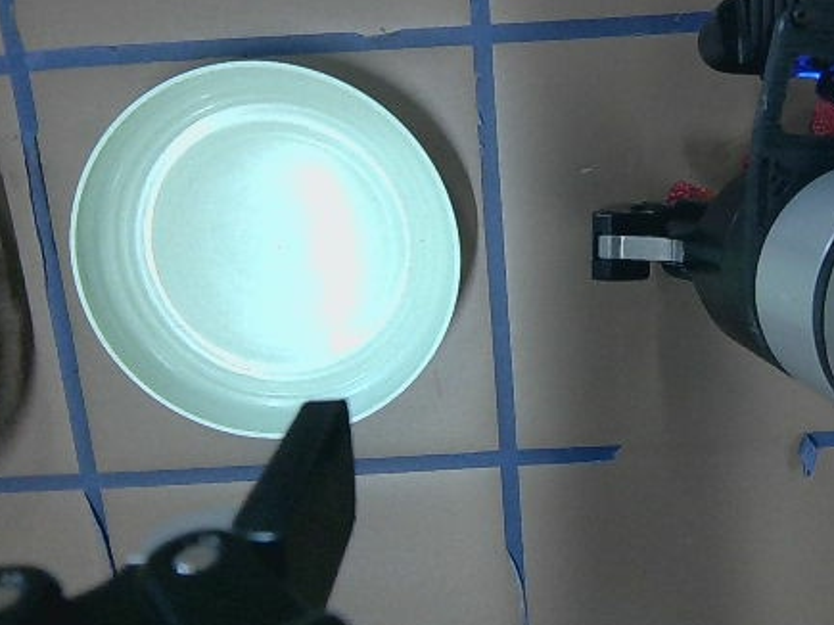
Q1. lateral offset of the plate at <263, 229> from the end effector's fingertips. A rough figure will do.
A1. Roughly 17 cm left for the plate at <263, 229>.

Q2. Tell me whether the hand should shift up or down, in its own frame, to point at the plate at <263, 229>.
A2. You'd move down.

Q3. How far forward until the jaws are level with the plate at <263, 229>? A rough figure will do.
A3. Approx. 31 cm.

